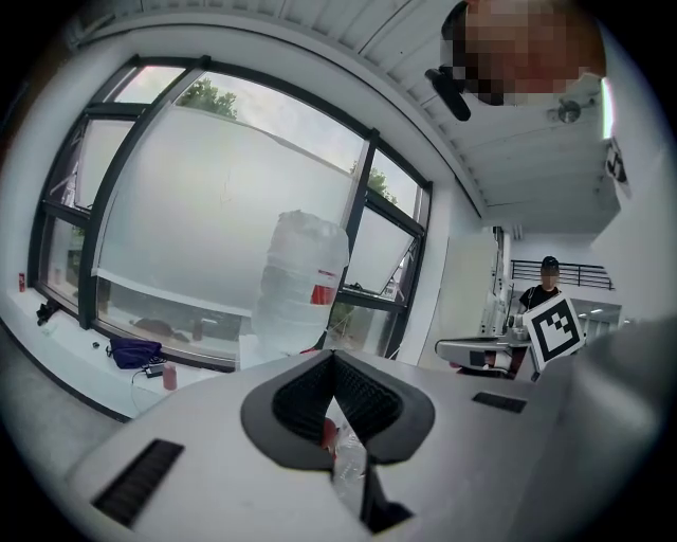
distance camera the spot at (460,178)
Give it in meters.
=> 1.49m.
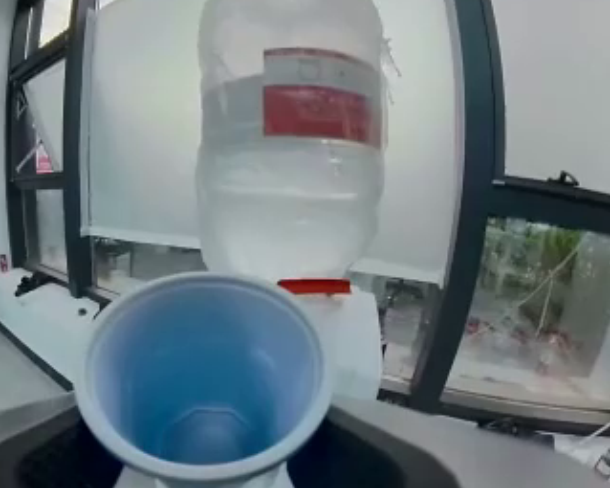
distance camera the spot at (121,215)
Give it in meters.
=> 1.15m.
